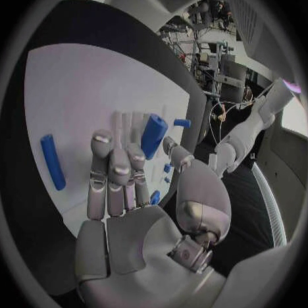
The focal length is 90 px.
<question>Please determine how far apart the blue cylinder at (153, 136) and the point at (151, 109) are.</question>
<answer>56 mm</answer>
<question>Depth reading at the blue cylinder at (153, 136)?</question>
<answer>142 mm</answer>
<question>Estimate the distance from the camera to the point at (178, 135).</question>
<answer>317 mm</answer>
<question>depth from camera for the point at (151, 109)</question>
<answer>168 mm</answer>
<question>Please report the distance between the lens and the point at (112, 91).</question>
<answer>102 mm</answer>
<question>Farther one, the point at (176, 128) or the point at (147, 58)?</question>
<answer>The point at (176, 128)</answer>
